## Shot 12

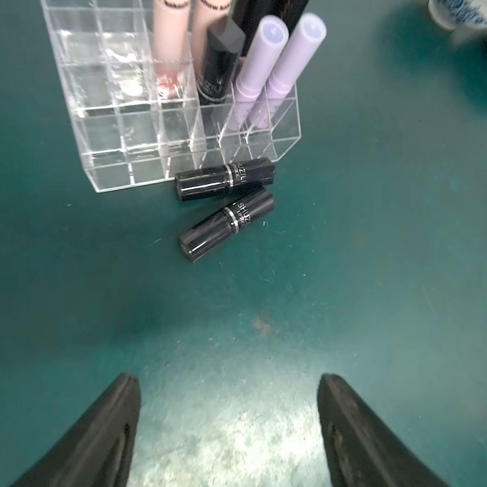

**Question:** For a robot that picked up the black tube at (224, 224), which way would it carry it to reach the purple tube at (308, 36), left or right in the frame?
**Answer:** Right

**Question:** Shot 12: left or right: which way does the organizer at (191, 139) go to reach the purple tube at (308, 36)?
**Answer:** Right

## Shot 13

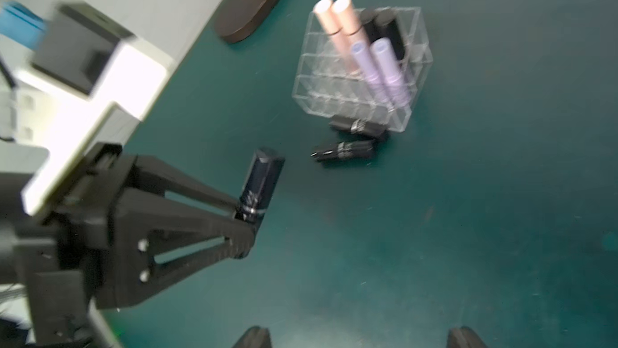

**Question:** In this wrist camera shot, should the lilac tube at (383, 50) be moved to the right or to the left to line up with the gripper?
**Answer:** Left

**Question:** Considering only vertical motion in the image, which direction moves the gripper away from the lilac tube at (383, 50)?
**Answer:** Down

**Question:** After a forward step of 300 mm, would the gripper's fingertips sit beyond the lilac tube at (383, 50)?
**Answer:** Yes

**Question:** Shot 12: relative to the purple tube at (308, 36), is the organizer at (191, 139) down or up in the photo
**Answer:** Down

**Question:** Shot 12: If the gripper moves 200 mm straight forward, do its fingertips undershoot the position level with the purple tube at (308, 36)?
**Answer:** No

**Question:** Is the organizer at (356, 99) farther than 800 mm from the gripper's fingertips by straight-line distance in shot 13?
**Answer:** No

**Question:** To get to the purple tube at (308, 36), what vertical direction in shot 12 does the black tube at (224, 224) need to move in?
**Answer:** Up

